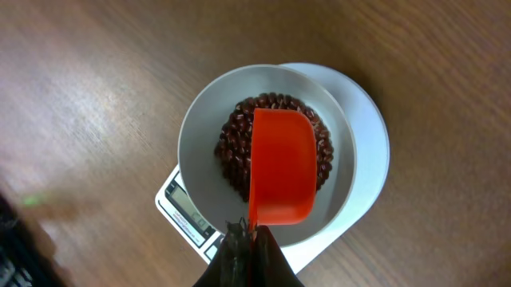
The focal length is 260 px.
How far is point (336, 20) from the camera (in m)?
0.23
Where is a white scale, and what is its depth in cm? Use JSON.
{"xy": [174, 206], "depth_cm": 27.1}
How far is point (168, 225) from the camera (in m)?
0.30
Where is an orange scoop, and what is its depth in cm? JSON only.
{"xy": [283, 182], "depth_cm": 10.8}
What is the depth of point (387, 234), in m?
0.23
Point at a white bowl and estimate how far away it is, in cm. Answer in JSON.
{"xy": [249, 80], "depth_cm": 18.1}
